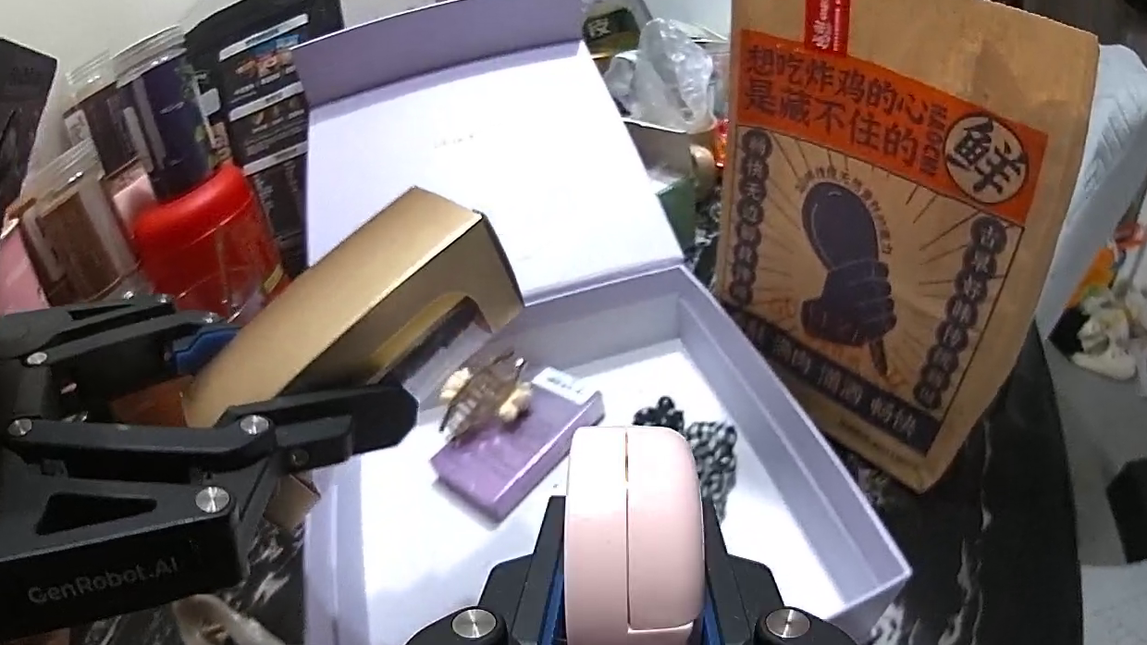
### Would a computed width ratio of the round pink compact over the brown paper bag at 906,142 above one be a mistake?
Yes.

### For an observer way out past the round pink compact and the gold hair clip, facing the camera, which would be the foreground object, the round pink compact or the gold hair clip?
The gold hair clip.

### If this photo were converted to a disparity image with closer points shown lighter, which would be lighter, the gold hair clip or the round pink compact?
The round pink compact.

### Which would need the smaller protective sleeve, the round pink compact or the brown paper bag at 906,142?
The round pink compact.

